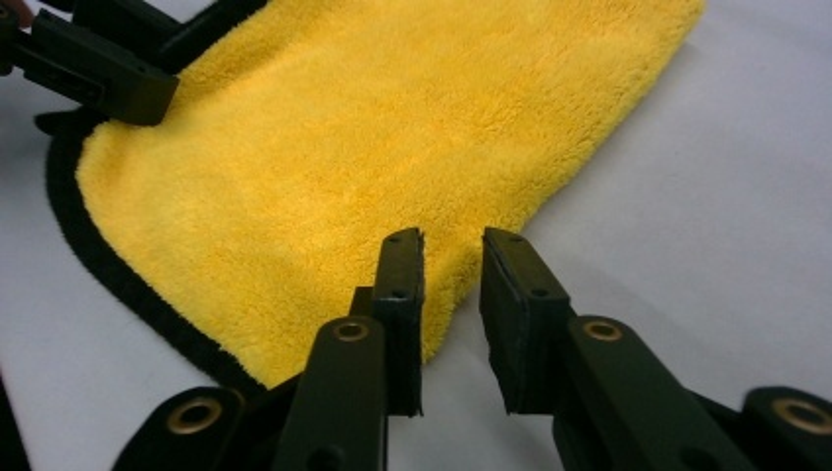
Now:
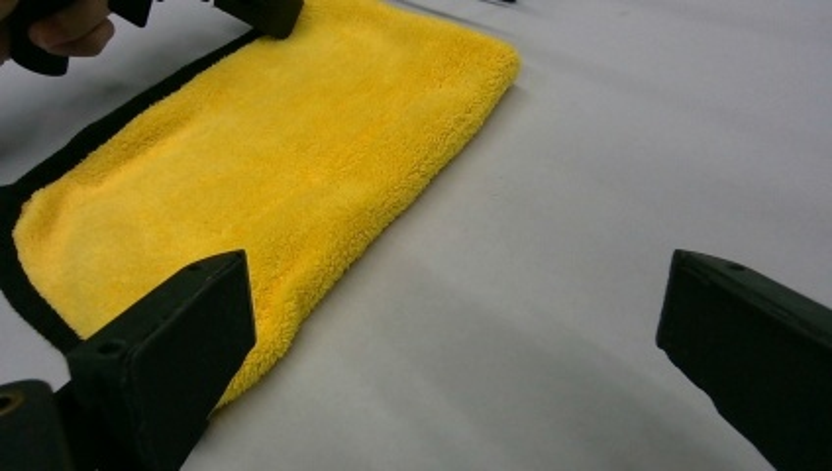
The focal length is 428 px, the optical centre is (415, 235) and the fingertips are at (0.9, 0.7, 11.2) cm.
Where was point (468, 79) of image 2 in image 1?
[640, 27]
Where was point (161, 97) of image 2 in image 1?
[245, 16]
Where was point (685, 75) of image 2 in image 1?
out of view
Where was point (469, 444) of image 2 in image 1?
out of view
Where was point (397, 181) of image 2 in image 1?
[566, 149]
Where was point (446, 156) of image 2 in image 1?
[617, 121]
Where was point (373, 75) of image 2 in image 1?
[513, 12]
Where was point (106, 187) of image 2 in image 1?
[182, 126]
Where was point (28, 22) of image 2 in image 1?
out of view
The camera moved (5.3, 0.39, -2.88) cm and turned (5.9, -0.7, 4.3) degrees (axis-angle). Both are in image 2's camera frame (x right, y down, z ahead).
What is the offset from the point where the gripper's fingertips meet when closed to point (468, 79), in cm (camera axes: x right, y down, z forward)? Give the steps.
Same point in image 1: (640, 27)
Lens distortion: small
Corrected for the turn = (640, 27) rotated by (-5.9, 0.7, -4.3) degrees = (622, 62)
Parallax in x = 622 - 468 = 154 px
Pixels from centre = 622 - 415 = 207 px
Depth = (focal length * move right - pixels from centre * move ahead) / parallax = (428 * 5.3 - 207 * (-2.88)) / 154 = (2268.4 - (-596.16)) / 154 = 2864.56 / 154 = 18.6 cm
Right of the camera = (x - centre x) * depth / focal length = (468 - 415) * 18.6 / 428 = 2.3 cm
Down from the camera = (y - centre y) * depth / focal length = (79 - 235) * 18.6 / 428 = -6.8 cm
From the fingertips = (right, down, depth) - fingertips = (2.3, -6.8, 18.6) - (0.9, 0.7, 11.2) = (1.4, -7.5, 7.4) cm
Between the fingers? no
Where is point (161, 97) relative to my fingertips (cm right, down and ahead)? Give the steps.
Same point in image 1: (245, 16)
Lens distortion: small
Corrected for the turn = (245, 16) rotated by (-5.9, 0.7, -4.3) degrees = (245, 82)
Parallax in x = 245 - 161 = 84 px
Pixels from centre = 245 - 415 = -170 px
Depth = (focal length * move right - pixels from centre * move ahead) / parallax = (428 * 5.3 - (-170) * (-2.88)) / 84 = (2268.4 - 489.6) / 84 = 1778.8 / 84 = 21.2 cm
Right of the camera = (x - centre x) * depth / focal length = (161 - 415) * 21.2 / 428 = -12.6 cm
Down from the camera = (y - centre y) * depth / focal length = (97 - 235) * 21.2 / 428 = -6.8 cm
From the fingertips = (right, down, depth) - fingertips = (-12.6, -6.8, 21.2) - (0.9, 0.7, 11.2) = (-13.5, -7.5, 10.0) cm
Between the fingers? no
